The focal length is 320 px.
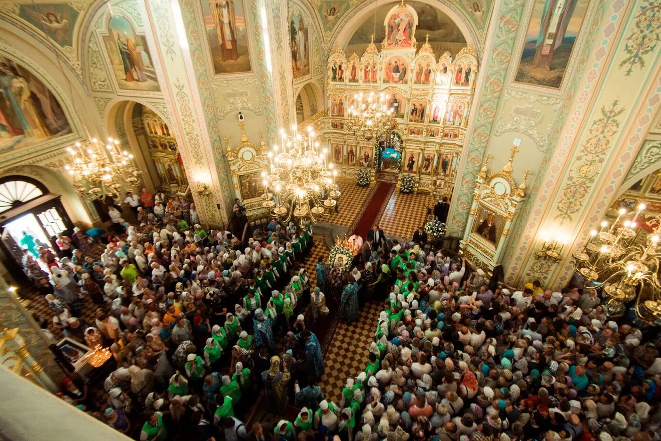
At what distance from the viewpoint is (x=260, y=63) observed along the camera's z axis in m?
10.2

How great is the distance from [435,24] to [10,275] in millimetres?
17728

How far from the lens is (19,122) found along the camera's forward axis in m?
9.35

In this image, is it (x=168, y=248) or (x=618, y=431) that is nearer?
(x=618, y=431)

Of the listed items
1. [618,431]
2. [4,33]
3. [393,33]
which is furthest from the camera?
[393,33]

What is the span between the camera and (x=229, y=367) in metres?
7.03

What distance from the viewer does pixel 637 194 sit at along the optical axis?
8.17 meters

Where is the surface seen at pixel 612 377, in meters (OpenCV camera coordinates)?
(4.78, 2.67, 5.50)

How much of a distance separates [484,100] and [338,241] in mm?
5348

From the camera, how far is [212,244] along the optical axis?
1067cm

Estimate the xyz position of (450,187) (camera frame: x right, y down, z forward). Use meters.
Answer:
(5.55, -1.55, 14.94)

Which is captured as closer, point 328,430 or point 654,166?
point 328,430

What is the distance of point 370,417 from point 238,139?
9070mm

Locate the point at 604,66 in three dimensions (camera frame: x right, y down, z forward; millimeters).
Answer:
(5036, -2837, 5974)

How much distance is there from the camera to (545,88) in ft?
23.3

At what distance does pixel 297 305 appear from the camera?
812 cm

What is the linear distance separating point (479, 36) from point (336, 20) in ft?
19.0

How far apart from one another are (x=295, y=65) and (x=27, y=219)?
10.7 m

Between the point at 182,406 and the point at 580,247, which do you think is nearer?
the point at 182,406

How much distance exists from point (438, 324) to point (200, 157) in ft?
28.3

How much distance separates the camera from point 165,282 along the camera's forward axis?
26.6 ft

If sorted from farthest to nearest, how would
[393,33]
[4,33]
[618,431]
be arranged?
1. [393,33]
2. [4,33]
3. [618,431]

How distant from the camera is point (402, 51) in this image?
1325cm
